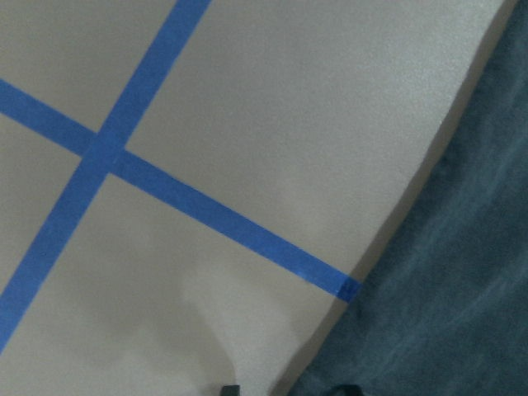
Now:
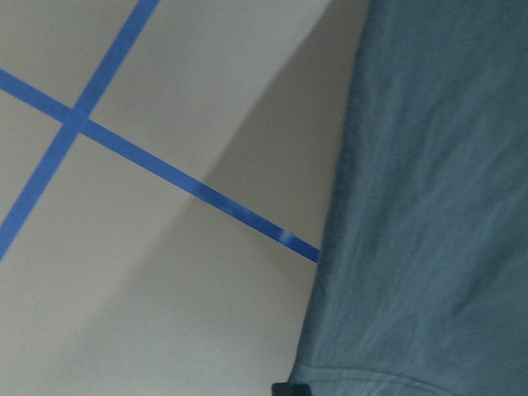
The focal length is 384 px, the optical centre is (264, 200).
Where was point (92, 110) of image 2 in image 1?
[130, 134]
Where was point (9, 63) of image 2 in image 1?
[2, 64]
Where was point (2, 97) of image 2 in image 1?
out of view
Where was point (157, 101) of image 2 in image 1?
[232, 118]
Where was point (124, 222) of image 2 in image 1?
[176, 313]
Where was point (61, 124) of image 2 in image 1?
[80, 158]
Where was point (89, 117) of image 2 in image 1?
[125, 146]
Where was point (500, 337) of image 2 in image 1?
out of view
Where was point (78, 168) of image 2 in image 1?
[106, 229]
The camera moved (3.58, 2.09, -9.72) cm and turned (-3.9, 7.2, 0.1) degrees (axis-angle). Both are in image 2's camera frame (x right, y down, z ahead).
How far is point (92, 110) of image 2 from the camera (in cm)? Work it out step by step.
In image 1: (130, 134)
Lens distortion: small
Without the rotation = (130, 134) rotated by (3.9, -7.2, -0.1) degrees = (70, 103)
Disparity in x = 70 − 92 = -22 px
Pixels from centre = 70 − 264 = -194 px
Depth = (focal length × move right − pixels from centre × move ahead) ÷ disparity = (384 × 3.58 − (-194) × (-9.72)) ÷ (-22) = (1374.72 − 1885.68) ÷ (-22) = -510.96 ÷ (-22) = 23.2 cm
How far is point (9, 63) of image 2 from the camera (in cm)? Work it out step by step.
In image 1: (2, 64)
Lens distortion: small
Without the rotation = (2, 64) rotated by (3.9, -7.2, -0.1) degrees = (-86, 18)
Disparity in x = -86 − 9 = -95 px
Pixels from centre = -86 − 264 = -350 px
Depth = (focal length × move right − pixels from centre × move ahead) ÷ disparity = (384 × 3.58 − (-350) × (-9.72)) ÷ (-95) = (1374.72 − 3402) ÷ (-95) = -2027.28 ÷ (-95) = 21.3 cm
